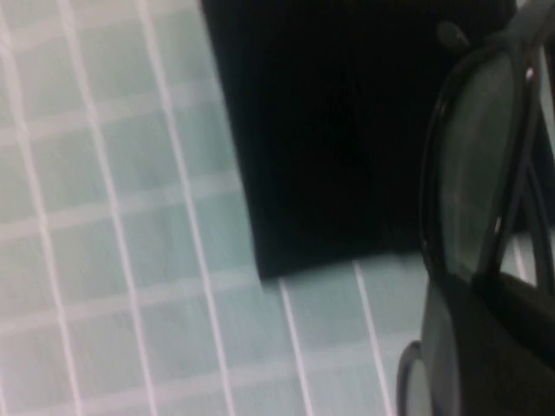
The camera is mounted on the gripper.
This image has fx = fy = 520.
I want the one farther from the camera, the spot at (x=271, y=401) or the spot at (x=451, y=286).

the spot at (x=271, y=401)

Distance of the spot at (x=78, y=291) from the lens?

0.297m

please estimate depth for the spot at (x=184, y=104)

0.301m

Give me the depth of the spot at (x=377, y=269).

0.290m

Depth to the spot at (x=15, y=395), please.

0.294m

From the spot at (x=15, y=395), how far is the spot at (x=451, y=286)?

0.273m

Distance of the spot at (x=29, y=270) from the lens?

0.299m

